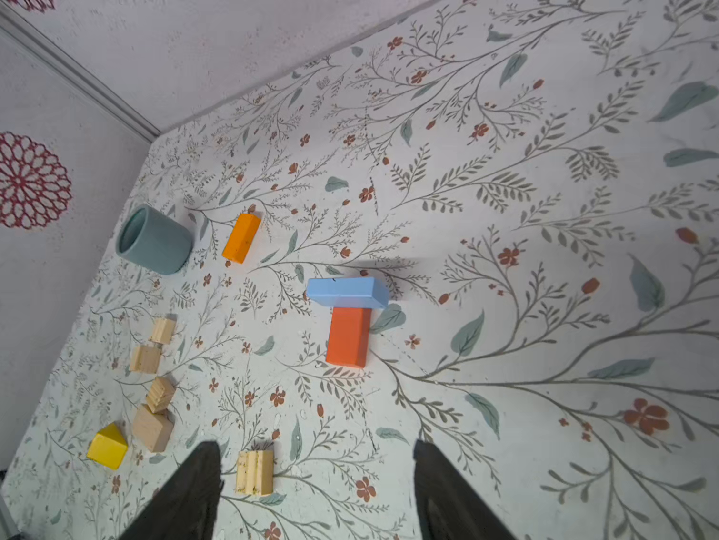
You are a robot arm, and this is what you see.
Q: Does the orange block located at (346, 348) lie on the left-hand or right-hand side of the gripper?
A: right
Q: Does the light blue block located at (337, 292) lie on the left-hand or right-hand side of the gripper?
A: right
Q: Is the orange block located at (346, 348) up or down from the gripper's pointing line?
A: down
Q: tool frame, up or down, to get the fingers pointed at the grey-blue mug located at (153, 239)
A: down
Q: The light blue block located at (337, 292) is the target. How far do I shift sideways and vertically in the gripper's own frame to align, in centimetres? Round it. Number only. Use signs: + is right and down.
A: 2, 3
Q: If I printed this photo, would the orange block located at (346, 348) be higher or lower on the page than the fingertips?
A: higher
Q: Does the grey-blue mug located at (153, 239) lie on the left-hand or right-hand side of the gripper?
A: left
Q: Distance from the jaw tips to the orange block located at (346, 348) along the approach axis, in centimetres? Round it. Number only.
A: 14
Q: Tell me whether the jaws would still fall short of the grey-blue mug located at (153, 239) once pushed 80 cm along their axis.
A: nope
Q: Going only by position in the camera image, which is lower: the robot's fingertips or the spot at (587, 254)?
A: the robot's fingertips
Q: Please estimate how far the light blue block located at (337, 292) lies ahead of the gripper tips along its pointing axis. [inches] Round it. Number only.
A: 6
